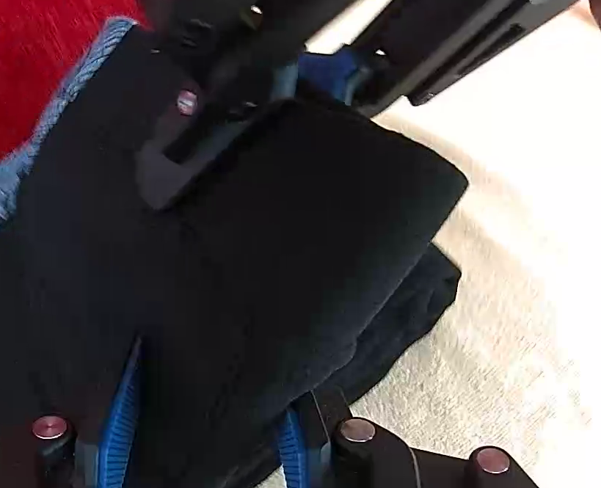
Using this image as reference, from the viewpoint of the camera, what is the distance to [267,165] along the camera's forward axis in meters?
0.105

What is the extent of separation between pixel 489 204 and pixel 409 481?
0.173 m

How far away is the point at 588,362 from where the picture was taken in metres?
0.178

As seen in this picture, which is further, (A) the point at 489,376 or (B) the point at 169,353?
(A) the point at 489,376

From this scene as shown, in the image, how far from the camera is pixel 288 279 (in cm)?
9.7

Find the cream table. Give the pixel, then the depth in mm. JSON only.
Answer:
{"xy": [535, 240], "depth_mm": 204}

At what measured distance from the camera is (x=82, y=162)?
15.0cm

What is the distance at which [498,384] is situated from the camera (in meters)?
0.179

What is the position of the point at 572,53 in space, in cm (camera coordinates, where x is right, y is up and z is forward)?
(19.3, 12.2, 25.1)

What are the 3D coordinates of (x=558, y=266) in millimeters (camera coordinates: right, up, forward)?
(128, -12, 198)

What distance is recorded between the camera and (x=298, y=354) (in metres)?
0.092

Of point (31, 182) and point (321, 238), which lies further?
point (31, 182)

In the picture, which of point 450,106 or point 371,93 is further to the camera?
point 450,106

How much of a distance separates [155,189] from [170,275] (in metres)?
0.024

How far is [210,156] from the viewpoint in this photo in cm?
10.7

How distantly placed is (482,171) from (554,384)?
11.0cm

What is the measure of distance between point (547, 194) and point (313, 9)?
0.191m

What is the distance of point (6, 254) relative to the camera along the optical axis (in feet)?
0.569

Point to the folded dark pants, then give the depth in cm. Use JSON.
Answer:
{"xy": [241, 253], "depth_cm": 10.5}
